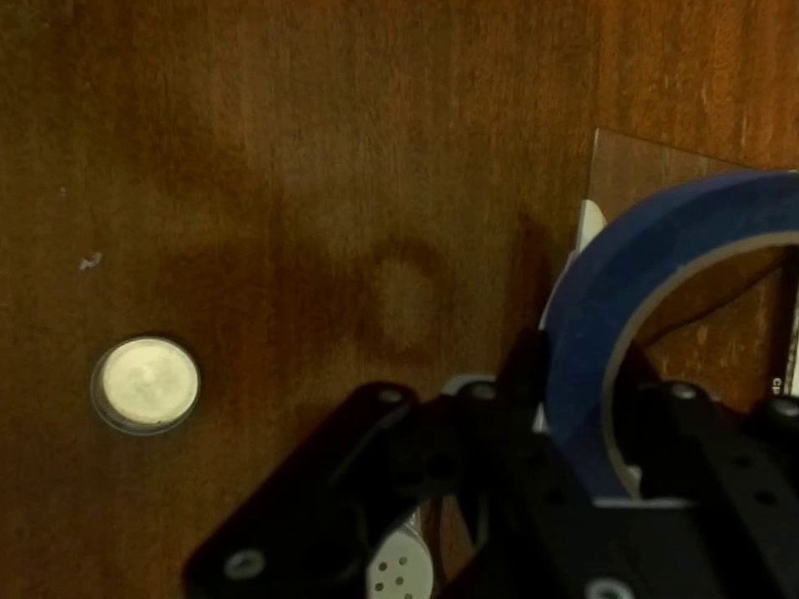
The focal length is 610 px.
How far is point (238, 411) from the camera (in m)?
0.29
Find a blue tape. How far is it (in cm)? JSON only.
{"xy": [756, 207], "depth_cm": 12.8}
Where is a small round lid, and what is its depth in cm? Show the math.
Position in the image: (146, 384)
Opposite edges: (121, 343), (169, 428)
Span in the image = sqrt((169 - 121)**2 + (428 - 343)**2) = 98 px
True span ~ 4.4 cm
Distance from the camera = focal length * true span / span in the image = 610 * 4.4 / 98 = 27.4 cm
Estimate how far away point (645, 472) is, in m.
0.12
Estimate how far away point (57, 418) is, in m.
0.27
